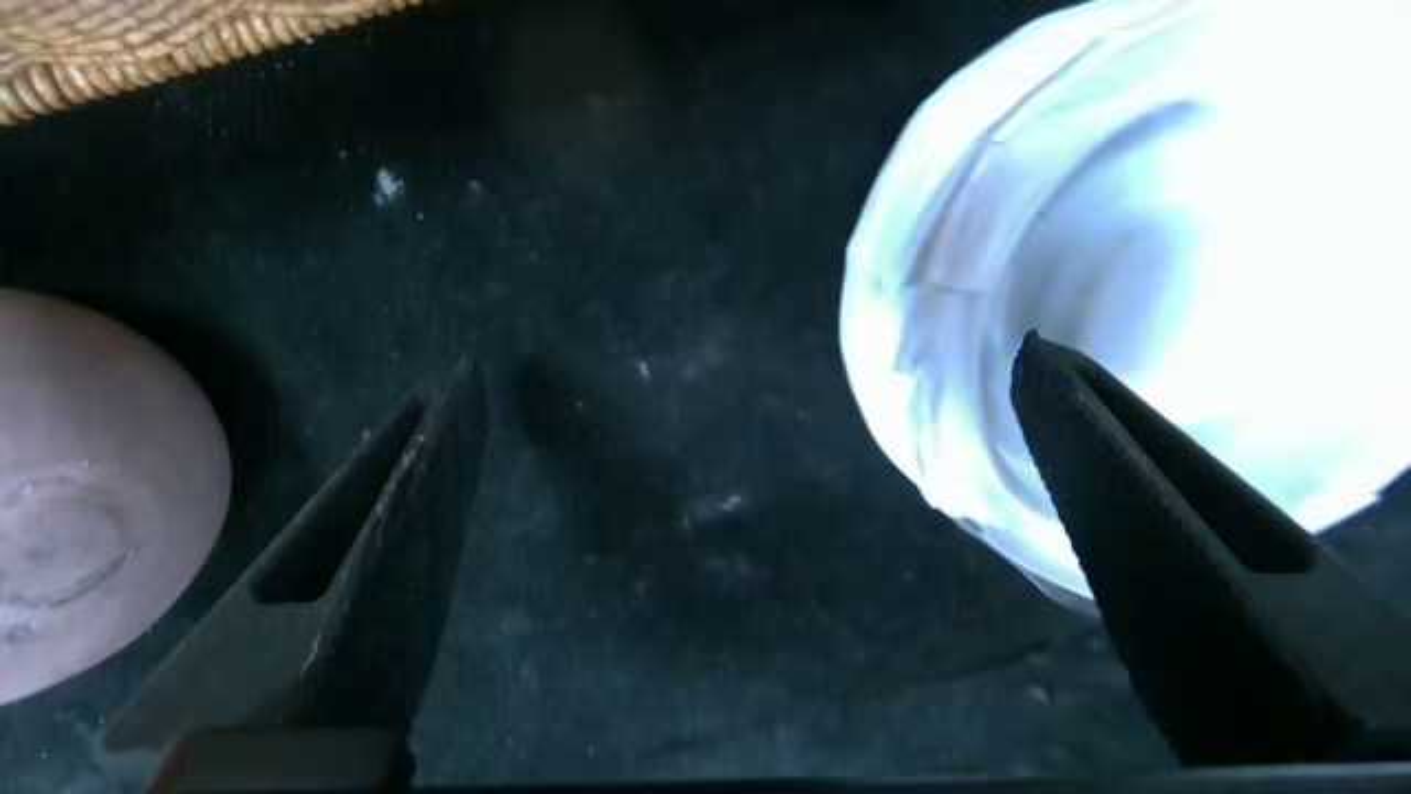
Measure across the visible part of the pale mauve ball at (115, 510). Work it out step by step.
Actual size ≈ 5.7 cm
Endpoints: (115, 320), (115, 651)
Size in pixels = 651 − 320 = 331 px
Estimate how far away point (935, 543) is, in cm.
15.8
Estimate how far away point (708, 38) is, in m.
0.12
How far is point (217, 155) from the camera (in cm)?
12.4
